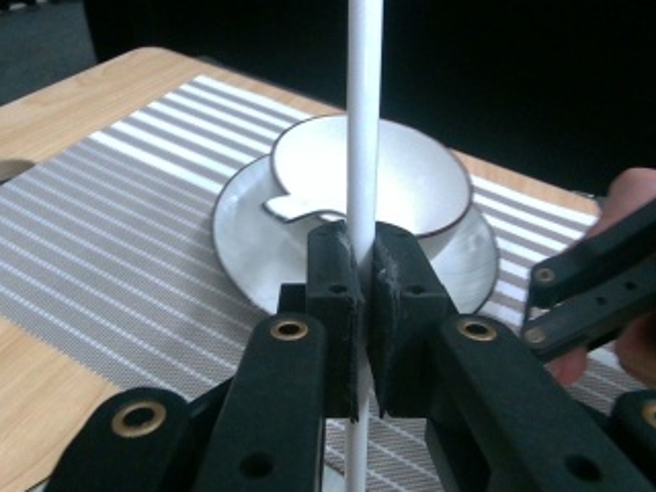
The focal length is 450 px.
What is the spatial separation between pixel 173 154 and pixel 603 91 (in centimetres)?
115.8

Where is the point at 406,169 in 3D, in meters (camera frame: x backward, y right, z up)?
(-0.287, 0.050, 0.049)

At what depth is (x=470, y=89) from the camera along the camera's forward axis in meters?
1.255

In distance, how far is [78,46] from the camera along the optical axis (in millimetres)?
1757

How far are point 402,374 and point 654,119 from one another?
1.342 meters

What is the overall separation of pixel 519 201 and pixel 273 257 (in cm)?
22.3

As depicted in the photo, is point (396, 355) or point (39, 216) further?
point (39, 216)

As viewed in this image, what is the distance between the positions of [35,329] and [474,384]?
9.78 inches

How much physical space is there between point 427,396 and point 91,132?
1.230 ft

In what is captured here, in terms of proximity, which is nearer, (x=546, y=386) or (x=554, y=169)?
(x=546, y=386)

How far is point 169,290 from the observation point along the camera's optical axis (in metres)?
0.264

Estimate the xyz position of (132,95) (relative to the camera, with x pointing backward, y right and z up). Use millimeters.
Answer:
(-414, -185, 142)

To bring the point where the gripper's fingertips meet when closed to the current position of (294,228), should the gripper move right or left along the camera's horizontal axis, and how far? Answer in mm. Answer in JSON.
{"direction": "left", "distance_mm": 24}

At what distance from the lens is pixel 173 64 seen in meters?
0.469

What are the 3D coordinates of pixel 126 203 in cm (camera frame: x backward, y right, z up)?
(-31.0, -14.2, 3.0)

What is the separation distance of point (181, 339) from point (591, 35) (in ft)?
3.975

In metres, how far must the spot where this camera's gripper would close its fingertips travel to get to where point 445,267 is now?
0.191

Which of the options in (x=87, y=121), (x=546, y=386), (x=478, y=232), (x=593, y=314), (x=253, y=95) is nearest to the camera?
(x=546, y=386)

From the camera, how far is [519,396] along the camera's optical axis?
5.9cm

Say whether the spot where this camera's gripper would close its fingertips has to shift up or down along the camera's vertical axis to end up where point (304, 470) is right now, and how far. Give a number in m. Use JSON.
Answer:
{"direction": "down", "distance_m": 0.017}

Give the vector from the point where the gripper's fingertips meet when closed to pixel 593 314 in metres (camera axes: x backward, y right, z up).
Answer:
(-0.038, 0.083, -0.015)

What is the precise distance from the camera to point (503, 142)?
4.283 ft

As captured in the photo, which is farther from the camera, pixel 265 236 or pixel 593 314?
pixel 265 236

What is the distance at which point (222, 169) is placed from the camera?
0.352 meters

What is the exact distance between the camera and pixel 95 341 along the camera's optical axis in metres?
0.234

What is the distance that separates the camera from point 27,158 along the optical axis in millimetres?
330

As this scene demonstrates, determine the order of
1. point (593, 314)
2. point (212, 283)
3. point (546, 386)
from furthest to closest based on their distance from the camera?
point (212, 283)
point (593, 314)
point (546, 386)
